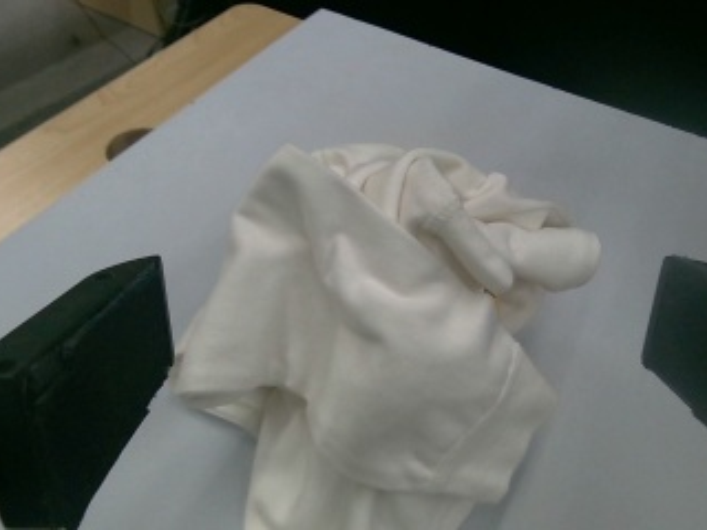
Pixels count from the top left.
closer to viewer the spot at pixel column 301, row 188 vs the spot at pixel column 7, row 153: The spot at pixel column 301, row 188
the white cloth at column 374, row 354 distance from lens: 0.17 m
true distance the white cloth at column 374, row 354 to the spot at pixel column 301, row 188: 0.07 m
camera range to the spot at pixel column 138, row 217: 0.32 m
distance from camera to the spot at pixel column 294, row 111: 0.39 m
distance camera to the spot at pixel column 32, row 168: 0.37 m
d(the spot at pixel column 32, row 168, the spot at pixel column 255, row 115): 0.18 m
